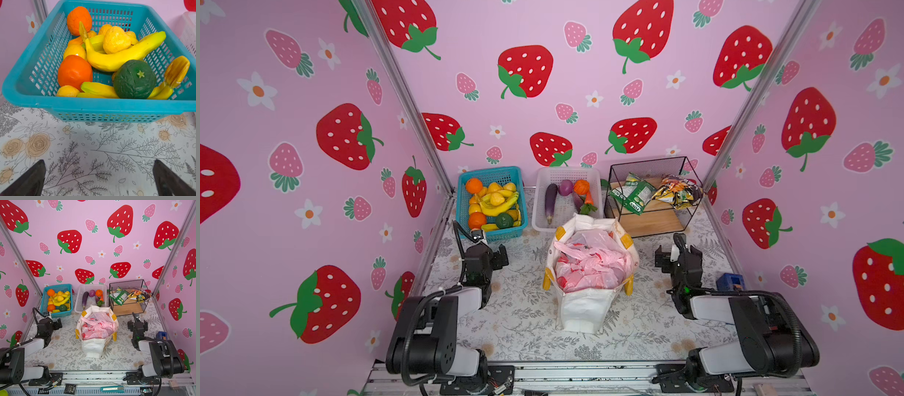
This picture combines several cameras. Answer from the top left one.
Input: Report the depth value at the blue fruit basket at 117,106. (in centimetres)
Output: Around 11.4 cm
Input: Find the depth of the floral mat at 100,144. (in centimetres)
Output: Around 19.4 cm
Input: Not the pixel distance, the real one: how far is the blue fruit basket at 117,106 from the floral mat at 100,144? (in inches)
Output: Around 4.2 in
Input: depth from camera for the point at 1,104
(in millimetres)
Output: Around 237 mm
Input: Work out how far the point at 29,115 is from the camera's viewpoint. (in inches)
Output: Around 8.8 in
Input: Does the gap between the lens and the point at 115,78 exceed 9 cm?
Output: Yes
